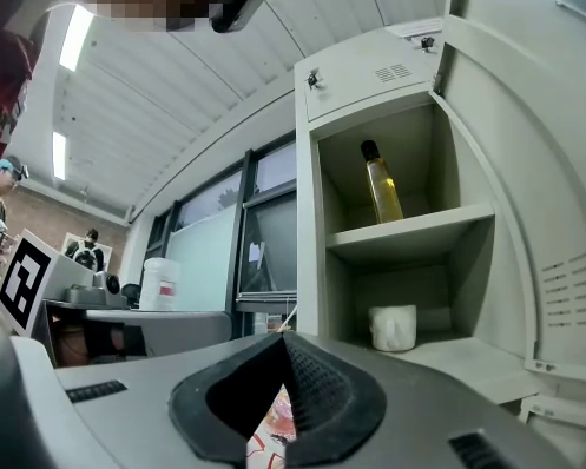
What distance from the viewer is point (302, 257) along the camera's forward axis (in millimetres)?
251

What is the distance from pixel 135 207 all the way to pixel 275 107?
12.861 feet

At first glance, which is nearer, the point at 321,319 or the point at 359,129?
the point at 321,319

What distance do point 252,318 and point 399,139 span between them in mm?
1427

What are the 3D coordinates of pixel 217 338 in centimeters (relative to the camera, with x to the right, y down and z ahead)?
(-5.3, 7.4, 10.9)

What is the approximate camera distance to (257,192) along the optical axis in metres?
1.723

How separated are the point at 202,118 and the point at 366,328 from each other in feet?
8.018

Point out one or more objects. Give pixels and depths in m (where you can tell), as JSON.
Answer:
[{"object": "grey locker", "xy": [376, 73]}, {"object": "white roll", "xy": [393, 328], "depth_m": 0.280}, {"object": "yellow bottle", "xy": [383, 182], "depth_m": 0.300}]

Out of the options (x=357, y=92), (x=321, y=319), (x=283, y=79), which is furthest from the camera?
(x=283, y=79)

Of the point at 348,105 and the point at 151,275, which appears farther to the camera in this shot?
the point at 151,275

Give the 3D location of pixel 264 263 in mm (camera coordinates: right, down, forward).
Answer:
(-227, 232, 1400)

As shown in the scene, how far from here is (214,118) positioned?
5.803 feet

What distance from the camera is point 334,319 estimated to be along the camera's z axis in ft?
1.073

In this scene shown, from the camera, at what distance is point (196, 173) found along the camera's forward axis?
2192mm

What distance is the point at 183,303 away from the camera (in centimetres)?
176.3

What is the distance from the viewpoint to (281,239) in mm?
1388

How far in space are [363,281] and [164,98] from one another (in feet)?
8.074

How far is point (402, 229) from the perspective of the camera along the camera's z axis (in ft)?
0.811
